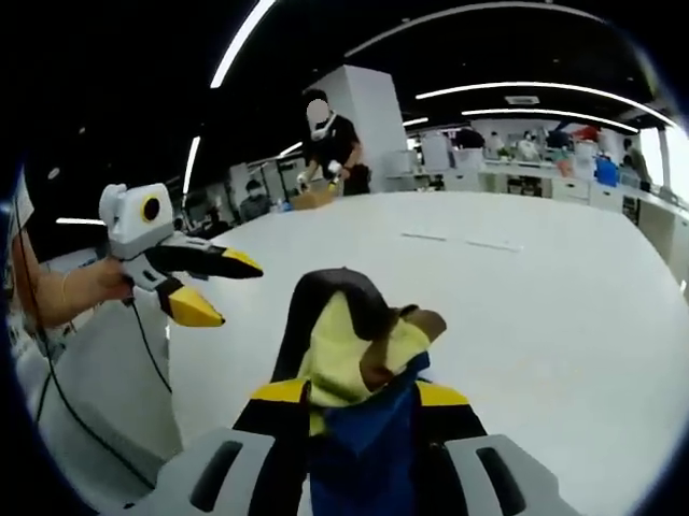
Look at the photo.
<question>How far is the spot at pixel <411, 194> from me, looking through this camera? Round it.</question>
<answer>~111 centimeters</answer>
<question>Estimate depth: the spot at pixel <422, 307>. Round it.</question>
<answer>~29 centimeters</answer>
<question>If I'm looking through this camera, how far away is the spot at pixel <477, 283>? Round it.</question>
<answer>~31 centimeters</answer>
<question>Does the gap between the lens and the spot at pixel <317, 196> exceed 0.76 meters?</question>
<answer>yep</answer>
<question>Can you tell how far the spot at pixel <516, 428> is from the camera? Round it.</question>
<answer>~12 centimeters</answer>
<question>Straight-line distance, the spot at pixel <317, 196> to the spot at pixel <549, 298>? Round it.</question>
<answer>~131 centimeters</answer>
